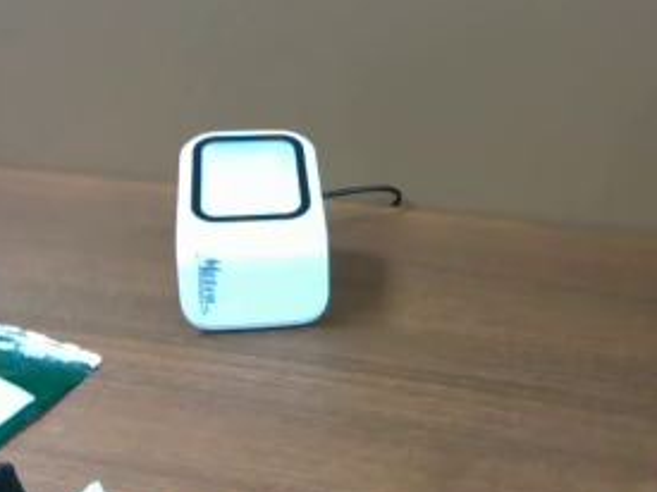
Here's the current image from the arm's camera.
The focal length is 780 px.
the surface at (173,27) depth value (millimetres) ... 624
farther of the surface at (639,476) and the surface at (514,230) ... surface at (514,230)
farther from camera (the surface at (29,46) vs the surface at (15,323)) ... surface at (29,46)
